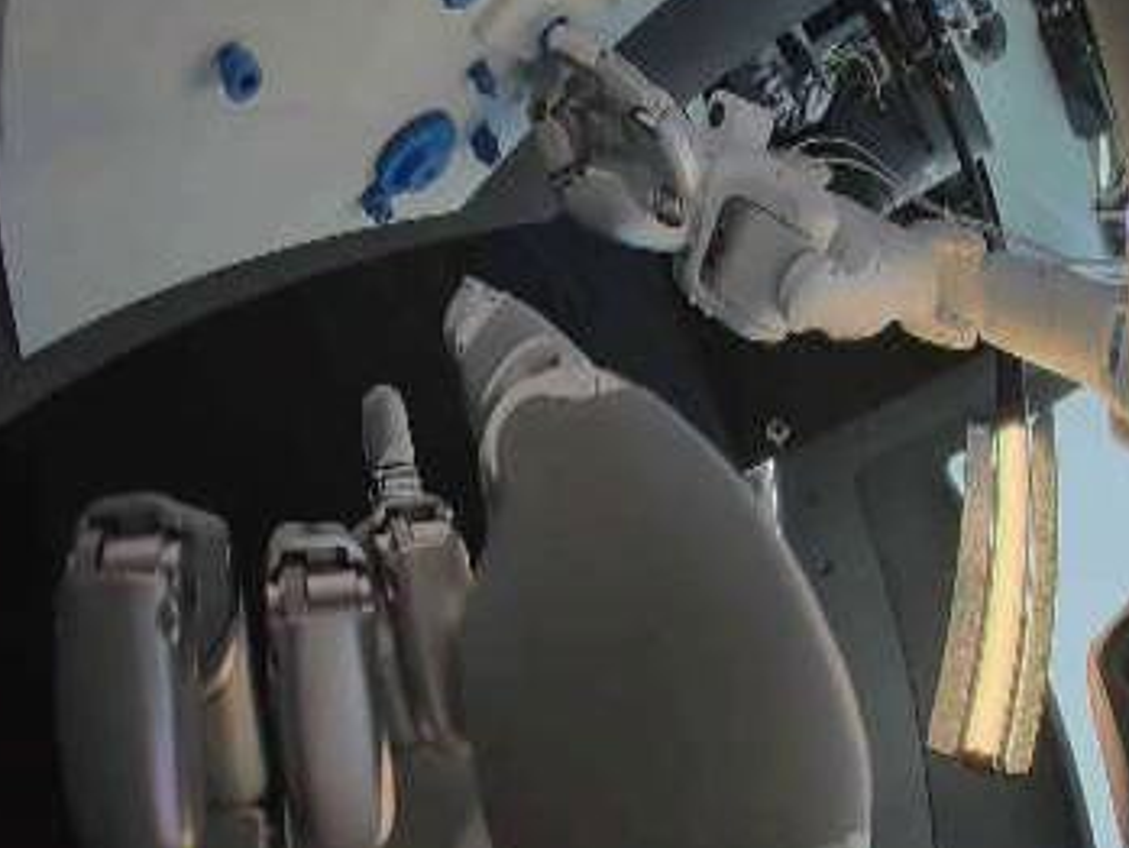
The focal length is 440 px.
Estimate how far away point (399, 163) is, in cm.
25.5
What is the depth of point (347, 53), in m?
0.150
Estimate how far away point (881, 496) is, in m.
1.622
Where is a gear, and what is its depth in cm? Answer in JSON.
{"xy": [412, 153], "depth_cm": 25.2}
